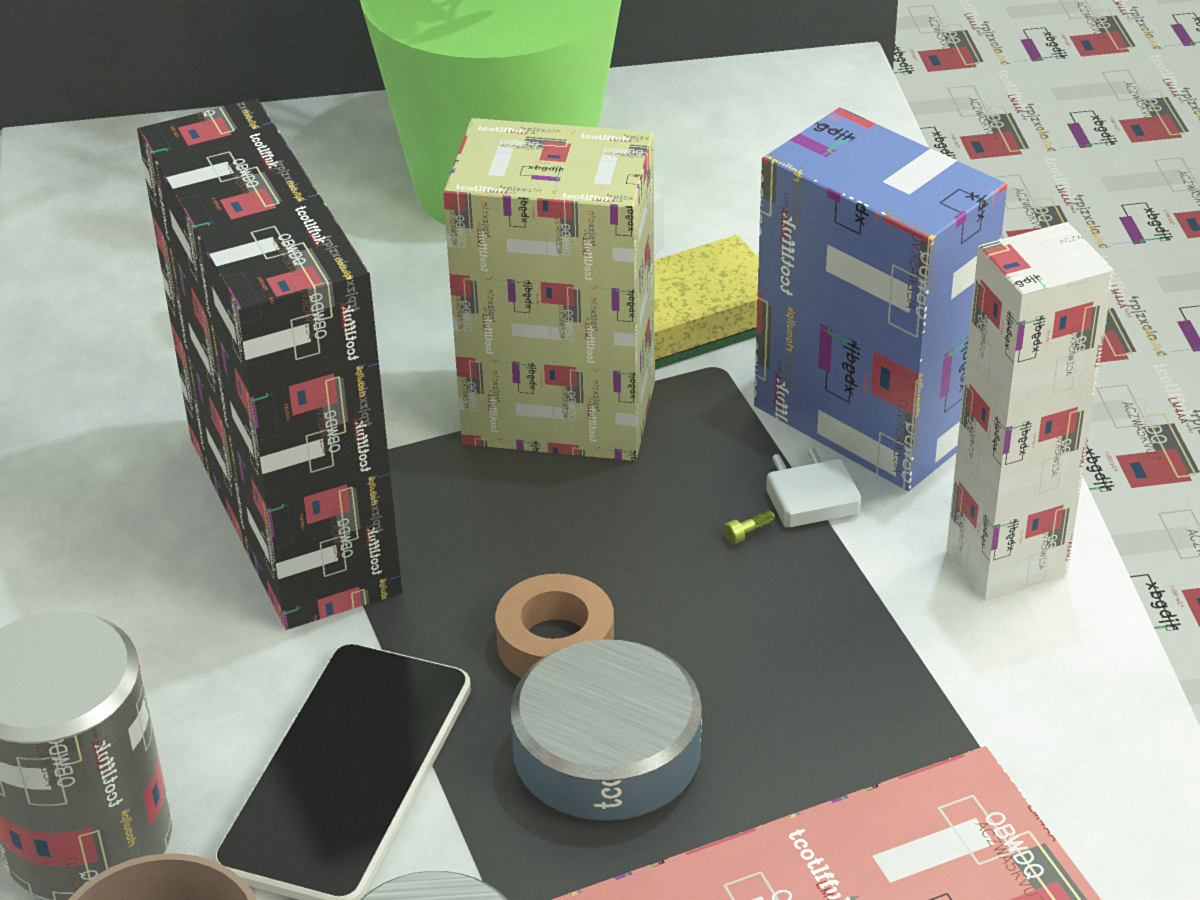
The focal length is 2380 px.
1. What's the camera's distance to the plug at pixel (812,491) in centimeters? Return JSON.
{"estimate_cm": 119.0}
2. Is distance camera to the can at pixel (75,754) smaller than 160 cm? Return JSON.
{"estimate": true}
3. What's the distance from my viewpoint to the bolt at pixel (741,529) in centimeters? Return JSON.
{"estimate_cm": 117.6}
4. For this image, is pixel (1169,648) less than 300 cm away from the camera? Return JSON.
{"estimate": true}
